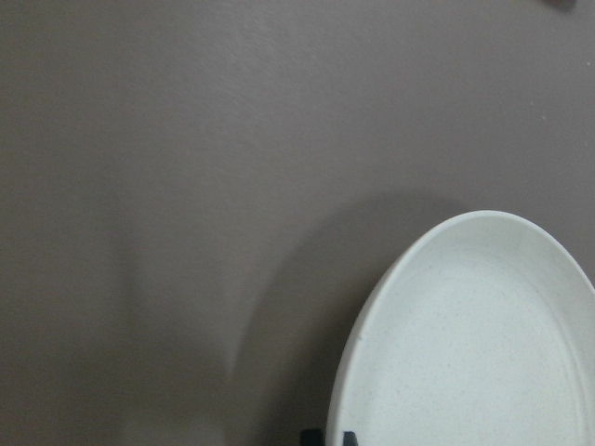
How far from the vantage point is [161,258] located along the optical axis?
0.490 feet

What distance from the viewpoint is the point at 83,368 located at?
0.136 meters

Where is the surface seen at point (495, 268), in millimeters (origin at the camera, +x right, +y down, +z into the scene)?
(100, 21, 218)

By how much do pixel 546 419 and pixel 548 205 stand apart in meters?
0.124

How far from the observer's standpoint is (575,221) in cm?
27.9

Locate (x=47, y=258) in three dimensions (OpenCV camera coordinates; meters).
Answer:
(-0.079, 0.010, 0.136)

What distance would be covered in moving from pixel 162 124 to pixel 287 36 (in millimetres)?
71

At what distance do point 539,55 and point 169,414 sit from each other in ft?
0.987

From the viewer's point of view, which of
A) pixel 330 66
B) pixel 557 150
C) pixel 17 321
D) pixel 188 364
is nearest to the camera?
pixel 17 321

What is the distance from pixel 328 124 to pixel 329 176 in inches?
0.91

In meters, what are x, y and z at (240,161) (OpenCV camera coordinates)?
(-0.023, -0.025, 0.169)

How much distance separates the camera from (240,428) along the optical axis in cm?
15.9

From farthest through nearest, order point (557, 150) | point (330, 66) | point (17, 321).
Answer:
point (557, 150) > point (330, 66) > point (17, 321)

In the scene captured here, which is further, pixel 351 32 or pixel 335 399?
pixel 351 32

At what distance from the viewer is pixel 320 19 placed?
19.6 centimetres

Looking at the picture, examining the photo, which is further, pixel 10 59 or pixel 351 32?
pixel 351 32

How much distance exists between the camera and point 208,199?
0.161 m

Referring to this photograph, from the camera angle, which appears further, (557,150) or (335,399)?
(557,150)

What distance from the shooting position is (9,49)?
0.139 metres

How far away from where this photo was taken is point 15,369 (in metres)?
0.128

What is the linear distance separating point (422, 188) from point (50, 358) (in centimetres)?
17.2

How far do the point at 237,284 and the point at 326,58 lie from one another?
0.110m

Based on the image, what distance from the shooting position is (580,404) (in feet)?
0.794
